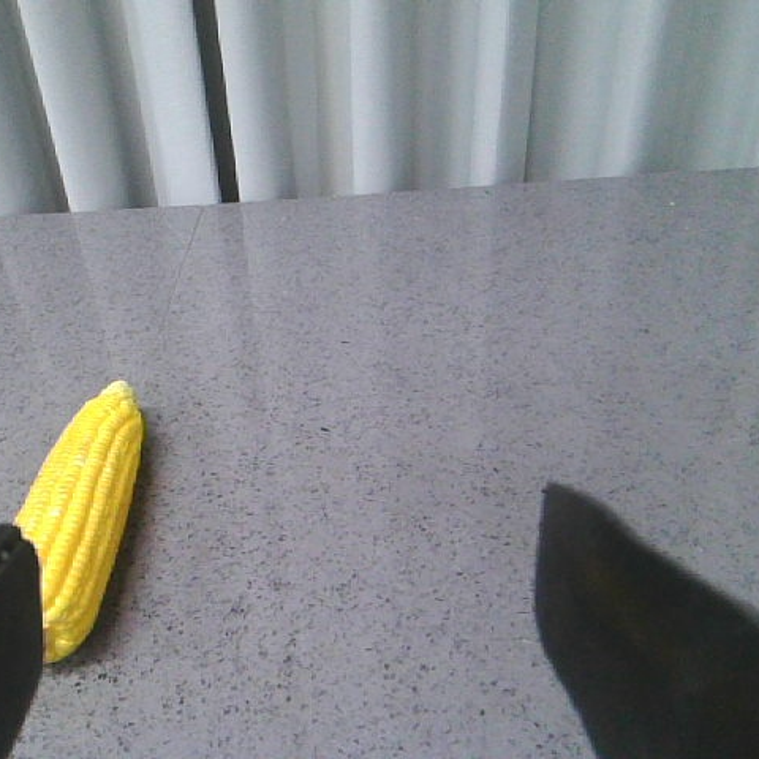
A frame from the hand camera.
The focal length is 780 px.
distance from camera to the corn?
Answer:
about 35.4 centimeters
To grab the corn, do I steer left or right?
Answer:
left
